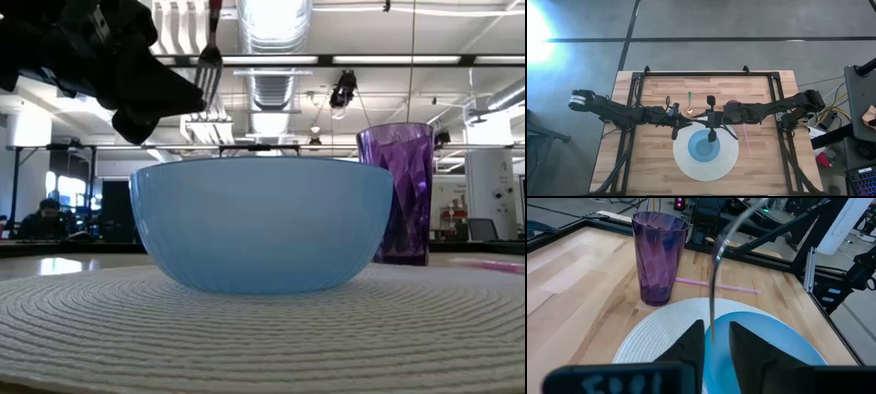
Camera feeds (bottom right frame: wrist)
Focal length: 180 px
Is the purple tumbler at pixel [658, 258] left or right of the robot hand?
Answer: left
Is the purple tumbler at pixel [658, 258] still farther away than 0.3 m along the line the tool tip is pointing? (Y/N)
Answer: N
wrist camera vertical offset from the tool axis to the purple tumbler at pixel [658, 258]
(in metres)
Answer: 0.019 up
